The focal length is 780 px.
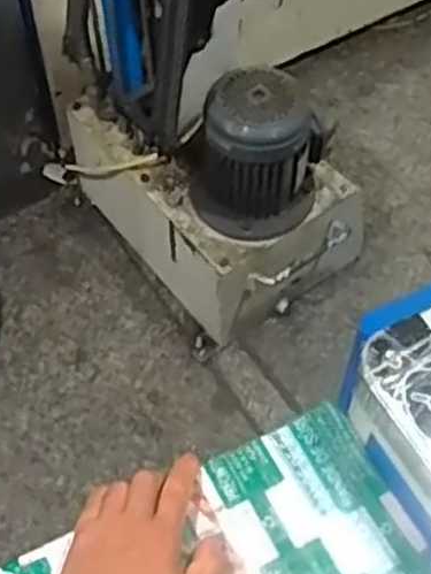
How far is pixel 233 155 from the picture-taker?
120.4 centimetres

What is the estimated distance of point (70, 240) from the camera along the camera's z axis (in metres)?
1.65

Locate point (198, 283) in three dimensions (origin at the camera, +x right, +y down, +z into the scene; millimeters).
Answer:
(-35, -7, 1550)

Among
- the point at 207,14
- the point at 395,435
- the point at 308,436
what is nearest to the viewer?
the point at 395,435

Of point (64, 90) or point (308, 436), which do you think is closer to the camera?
point (308, 436)

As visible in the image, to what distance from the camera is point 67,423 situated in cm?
142.2

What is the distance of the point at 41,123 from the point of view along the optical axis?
1651 mm

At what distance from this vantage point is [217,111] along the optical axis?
1.19 meters

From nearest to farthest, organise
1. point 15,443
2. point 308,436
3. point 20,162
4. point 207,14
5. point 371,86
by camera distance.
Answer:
point 308,436
point 207,14
point 15,443
point 20,162
point 371,86

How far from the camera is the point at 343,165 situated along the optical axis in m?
1.75

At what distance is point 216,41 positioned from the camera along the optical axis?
49.66 inches

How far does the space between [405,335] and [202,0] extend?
66.4 centimetres

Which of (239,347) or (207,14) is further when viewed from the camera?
(239,347)

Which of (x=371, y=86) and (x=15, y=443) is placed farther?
(x=371, y=86)

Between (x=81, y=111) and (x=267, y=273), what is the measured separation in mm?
493

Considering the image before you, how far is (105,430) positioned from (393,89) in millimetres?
1100

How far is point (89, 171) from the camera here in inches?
59.62

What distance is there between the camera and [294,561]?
1.969ft

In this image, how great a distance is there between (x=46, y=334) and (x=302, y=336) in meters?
0.51

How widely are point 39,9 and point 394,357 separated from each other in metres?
1.07

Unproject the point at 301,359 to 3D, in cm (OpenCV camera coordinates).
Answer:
(16.6, 14.0, 152.2)

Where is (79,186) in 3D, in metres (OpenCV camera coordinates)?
(-0.300, -0.221, 1.700)

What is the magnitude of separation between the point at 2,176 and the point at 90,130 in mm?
319
